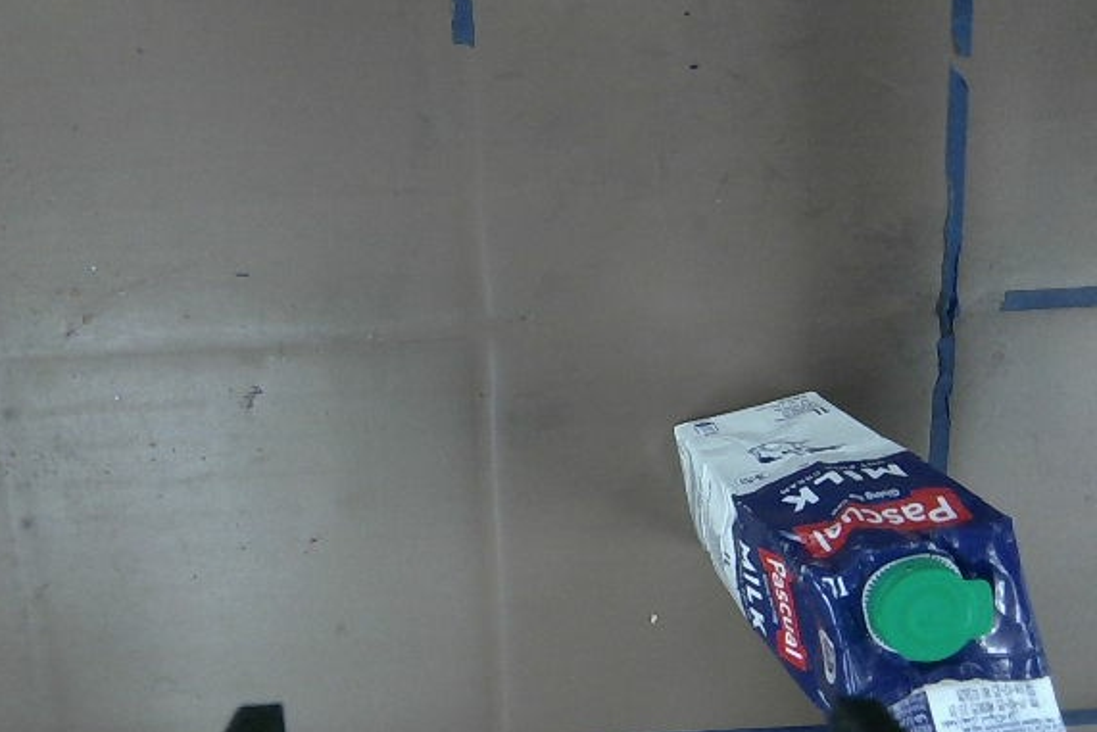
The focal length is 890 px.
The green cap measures 4 centimetres across.
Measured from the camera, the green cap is 28 centimetres away.
